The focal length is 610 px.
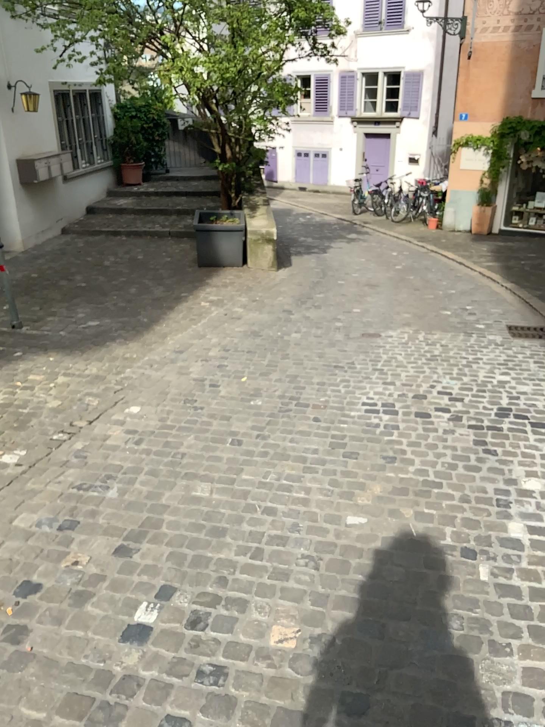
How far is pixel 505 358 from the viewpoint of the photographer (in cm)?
476

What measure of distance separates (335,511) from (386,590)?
544mm

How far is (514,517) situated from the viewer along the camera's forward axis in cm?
264

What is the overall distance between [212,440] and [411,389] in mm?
1495

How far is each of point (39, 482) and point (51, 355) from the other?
1.89 meters

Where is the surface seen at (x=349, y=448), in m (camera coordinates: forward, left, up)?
(3.28, -0.42, -0.50)

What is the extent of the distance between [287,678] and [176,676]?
1.10 feet

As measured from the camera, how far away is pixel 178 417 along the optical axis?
367 centimetres

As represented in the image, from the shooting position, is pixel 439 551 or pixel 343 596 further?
pixel 439 551

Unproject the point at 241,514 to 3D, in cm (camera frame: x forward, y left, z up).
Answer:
(268, 13, -70)

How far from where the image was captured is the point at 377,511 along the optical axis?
106 inches

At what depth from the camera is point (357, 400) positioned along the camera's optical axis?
3.92m

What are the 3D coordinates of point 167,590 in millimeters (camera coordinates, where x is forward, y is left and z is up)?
(2213, 379, -857)

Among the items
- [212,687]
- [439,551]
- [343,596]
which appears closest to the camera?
[212,687]

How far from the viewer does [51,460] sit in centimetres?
318

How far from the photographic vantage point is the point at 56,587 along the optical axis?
7.32 ft

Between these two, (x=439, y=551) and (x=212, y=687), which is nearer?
(x=212, y=687)

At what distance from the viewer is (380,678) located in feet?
6.00

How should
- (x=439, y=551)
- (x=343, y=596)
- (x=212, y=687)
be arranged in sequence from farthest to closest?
(x=439, y=551), (x=343, y=596), (x=212, y=687)

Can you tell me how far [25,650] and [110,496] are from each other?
0.93 meters

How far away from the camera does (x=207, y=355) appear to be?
4770 mm

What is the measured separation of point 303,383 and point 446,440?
1.15m
